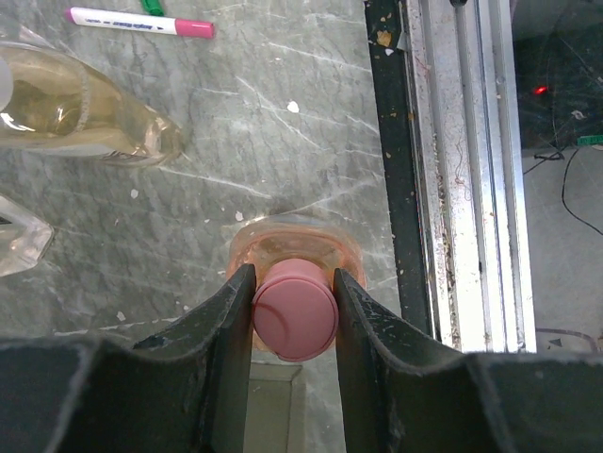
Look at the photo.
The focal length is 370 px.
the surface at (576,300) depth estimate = 43.0 inches
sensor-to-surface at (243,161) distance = 12.8 inches
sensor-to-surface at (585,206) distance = 38.1 inches
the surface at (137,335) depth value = 13.2 inches
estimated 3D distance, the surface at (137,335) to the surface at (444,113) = 13.4 inches
